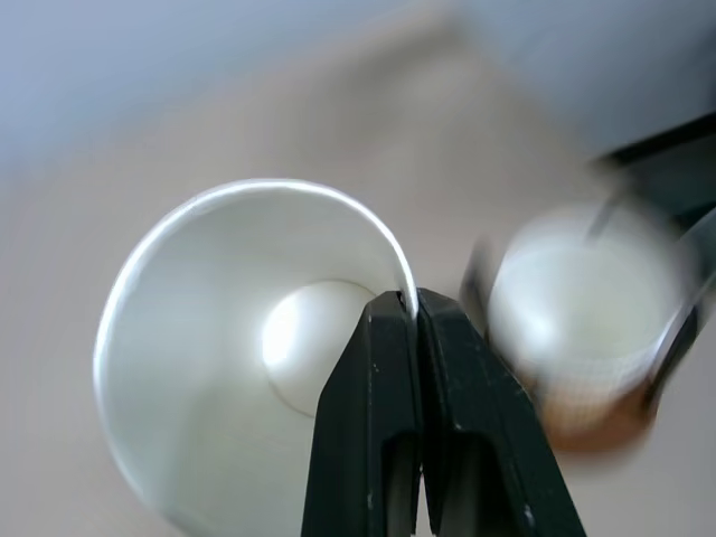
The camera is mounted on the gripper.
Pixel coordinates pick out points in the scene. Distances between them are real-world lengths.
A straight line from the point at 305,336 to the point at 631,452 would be 20.9 cm long.
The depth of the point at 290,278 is 14.3 cm.
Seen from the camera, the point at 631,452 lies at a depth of 24.1 cm.
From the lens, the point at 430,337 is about 7.3 cm away.
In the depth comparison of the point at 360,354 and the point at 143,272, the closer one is the point at 360,354.
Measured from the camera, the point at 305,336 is 14.6 cm away.
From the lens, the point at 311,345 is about 14.5 cm away.
